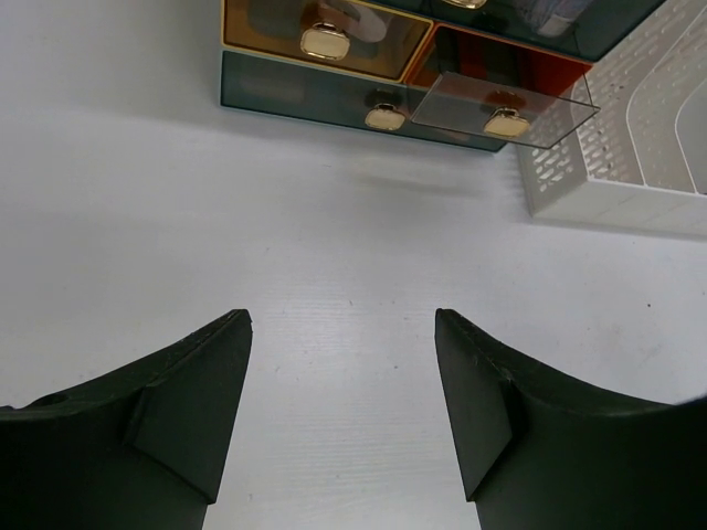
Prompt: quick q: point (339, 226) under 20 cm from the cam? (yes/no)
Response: no

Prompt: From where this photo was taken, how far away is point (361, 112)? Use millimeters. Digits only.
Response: 444

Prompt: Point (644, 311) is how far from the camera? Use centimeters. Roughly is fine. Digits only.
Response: 53

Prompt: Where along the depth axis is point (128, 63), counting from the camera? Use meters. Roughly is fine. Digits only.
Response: 0.42

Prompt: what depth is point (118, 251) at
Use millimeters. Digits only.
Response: 362

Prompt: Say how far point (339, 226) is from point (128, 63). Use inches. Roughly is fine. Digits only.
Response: 10

